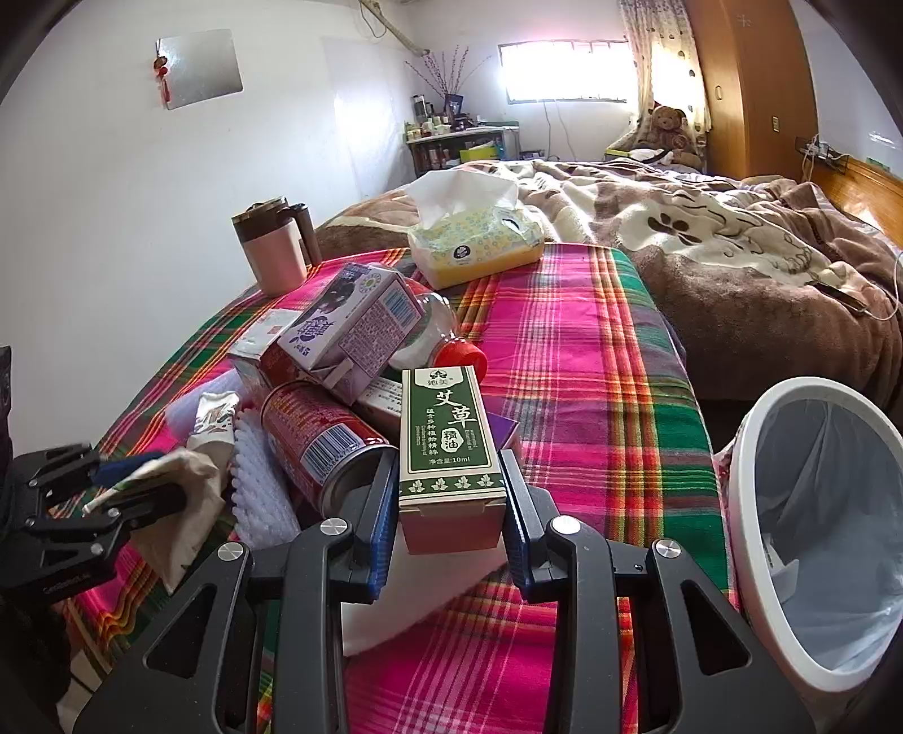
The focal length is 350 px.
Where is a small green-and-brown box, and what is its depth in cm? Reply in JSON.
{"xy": [452, 488], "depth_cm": 9.6}
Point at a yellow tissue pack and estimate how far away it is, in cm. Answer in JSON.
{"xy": [474, 243], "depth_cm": 31.8}
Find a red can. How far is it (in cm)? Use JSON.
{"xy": [324, 447], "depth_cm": 14.3}
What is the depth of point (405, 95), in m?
1.874
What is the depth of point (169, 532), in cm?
13.2
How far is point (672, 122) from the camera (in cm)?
141.8
